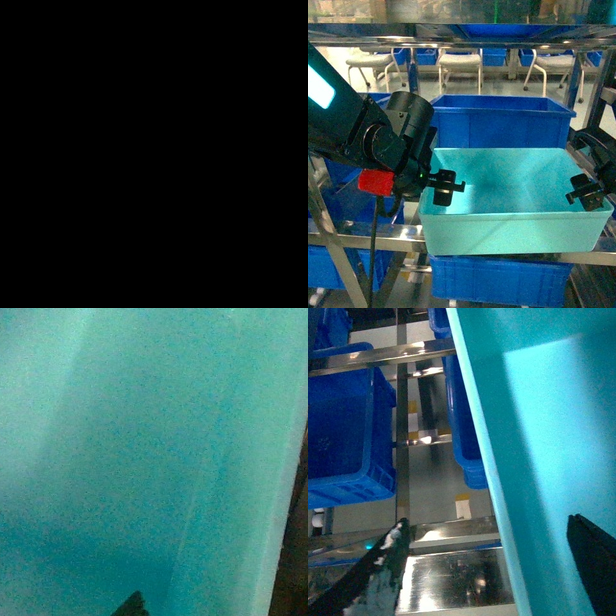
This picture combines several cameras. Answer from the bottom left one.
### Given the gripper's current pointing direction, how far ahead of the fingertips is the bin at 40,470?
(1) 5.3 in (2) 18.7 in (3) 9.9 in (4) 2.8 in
4

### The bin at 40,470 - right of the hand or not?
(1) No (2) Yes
1

